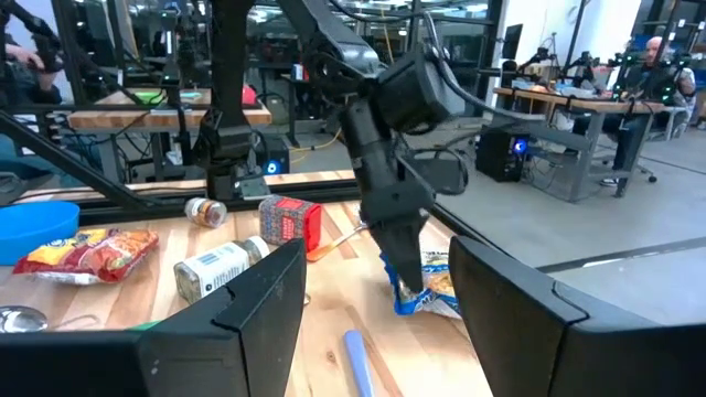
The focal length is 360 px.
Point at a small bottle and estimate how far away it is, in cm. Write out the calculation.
Pixel: (210, 269)
Endpoints: (178, 287), (261, 238)
Span in pixels = √((261 − 178)² + (287 − 238)²) = 96 px
Actual span ≈ 11.2 cm
Distance = focal length × actual span ÷ span in pixels = 360 × 11.2 ÷ 96 = 42.0 cm
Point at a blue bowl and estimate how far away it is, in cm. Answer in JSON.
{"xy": [25, 216], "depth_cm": 51.3}
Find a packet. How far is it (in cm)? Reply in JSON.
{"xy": [94, 258], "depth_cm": 41.4}
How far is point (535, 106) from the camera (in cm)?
355.3
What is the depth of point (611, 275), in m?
2.080
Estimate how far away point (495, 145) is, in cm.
350.4
